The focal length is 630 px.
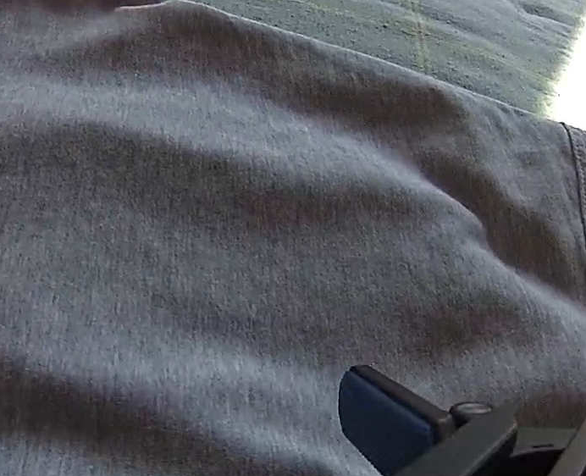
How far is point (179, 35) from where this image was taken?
0.824 feet

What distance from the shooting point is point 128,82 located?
0.236 m

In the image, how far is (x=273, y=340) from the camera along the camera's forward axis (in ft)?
0.594

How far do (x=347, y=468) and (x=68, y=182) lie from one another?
122 millimetres

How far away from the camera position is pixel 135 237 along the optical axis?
188 millimetres

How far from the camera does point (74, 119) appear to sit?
0.204m

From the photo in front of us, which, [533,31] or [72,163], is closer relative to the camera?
[72,163]

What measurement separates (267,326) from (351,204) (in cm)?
5.4

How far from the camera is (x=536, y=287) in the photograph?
211 millimetres

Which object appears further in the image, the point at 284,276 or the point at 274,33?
the point at 274,33

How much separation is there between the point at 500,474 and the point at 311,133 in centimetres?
16.7

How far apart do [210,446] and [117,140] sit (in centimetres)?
10.7

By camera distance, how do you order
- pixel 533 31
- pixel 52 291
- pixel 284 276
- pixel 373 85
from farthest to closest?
pixel 533 31, pixel 373 85, pixel 284 276, pixel 52 291

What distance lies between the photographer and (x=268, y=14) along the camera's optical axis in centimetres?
30.6

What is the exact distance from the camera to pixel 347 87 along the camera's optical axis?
0.255 metres

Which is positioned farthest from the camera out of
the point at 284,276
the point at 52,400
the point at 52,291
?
the point at 284,276

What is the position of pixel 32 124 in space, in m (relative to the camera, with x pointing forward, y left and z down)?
(0.200, 0.088, -0.039)

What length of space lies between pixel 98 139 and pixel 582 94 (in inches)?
11.40

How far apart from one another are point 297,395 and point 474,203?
102 mm

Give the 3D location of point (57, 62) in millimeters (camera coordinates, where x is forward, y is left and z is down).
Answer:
(239, 95, -73)

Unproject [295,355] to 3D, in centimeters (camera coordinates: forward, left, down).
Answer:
(18.0, -0.1, 3.3)

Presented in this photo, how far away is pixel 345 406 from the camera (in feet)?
0.438

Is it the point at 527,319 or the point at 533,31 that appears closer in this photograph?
the point at 527,319
